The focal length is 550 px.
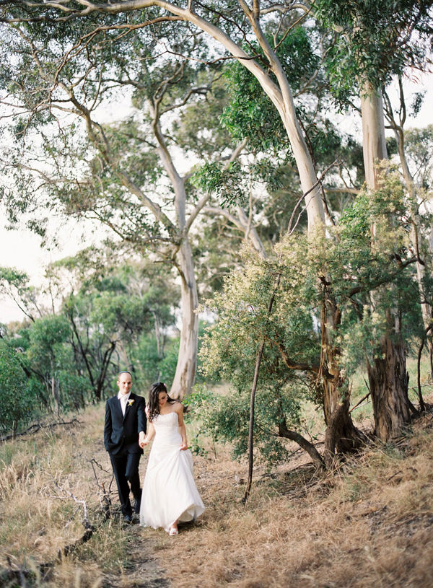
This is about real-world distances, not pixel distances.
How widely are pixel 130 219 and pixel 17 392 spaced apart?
5.39m

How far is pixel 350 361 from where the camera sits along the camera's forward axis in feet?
19.1

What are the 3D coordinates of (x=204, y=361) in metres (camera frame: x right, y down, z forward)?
(-0.16, 0.91, 7.46)

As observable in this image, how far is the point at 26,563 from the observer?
182 inches

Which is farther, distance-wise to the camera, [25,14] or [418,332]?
[25,14]

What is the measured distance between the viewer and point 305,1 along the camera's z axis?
421 inches

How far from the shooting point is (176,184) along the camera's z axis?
57.9 ft

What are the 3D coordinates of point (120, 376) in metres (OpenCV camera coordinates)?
(-1.20, 1.04, 6.96)

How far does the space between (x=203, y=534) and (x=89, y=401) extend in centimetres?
1512

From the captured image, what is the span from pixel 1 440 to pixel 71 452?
2.58 metres

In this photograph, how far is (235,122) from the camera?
10.1m

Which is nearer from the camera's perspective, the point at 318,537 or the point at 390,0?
the point at 318,537

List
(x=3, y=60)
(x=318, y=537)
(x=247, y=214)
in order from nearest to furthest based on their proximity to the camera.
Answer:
(x=318, y=537) < (x=3, y=60) < (x=247, y=214)

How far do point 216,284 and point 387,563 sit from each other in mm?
23505

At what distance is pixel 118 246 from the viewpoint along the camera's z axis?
49.9 ft

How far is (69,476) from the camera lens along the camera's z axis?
9.20 m

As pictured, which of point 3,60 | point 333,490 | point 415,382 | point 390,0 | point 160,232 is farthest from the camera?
point 160,232

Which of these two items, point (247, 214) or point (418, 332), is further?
point (247, 214)

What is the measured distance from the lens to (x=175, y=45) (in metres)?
14.1

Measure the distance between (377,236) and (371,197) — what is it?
19.3 inches

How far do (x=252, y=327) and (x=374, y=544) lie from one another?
9.34 feet

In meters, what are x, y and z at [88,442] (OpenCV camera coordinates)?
(-2.90, 3.36, 12.52)

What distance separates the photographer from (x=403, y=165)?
1527cm
